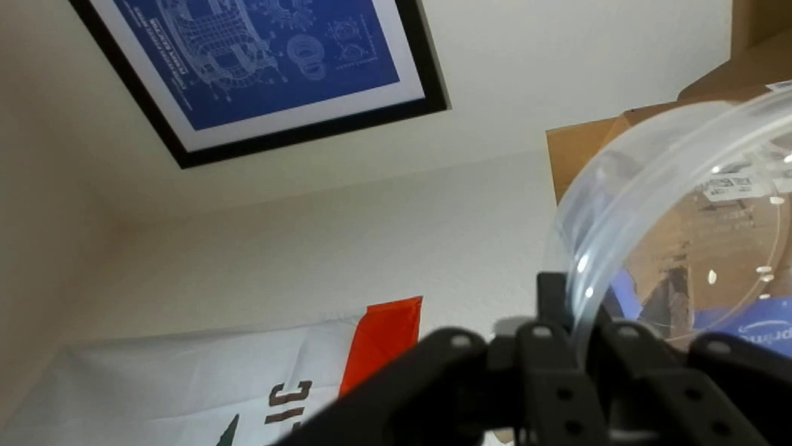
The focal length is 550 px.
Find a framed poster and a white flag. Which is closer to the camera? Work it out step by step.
Framed poster: at (271, 45), depth ≈ 129.9 cm
White flag: at (174, 396), depth ≈ 105.3 cm
Depths: 105.3 < 129.9
Closer to the camera: white flag
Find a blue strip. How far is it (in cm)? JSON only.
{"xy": [757, 330], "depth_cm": 19.8}
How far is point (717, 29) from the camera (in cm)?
125.9
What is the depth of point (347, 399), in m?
0.102
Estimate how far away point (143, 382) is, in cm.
110.2
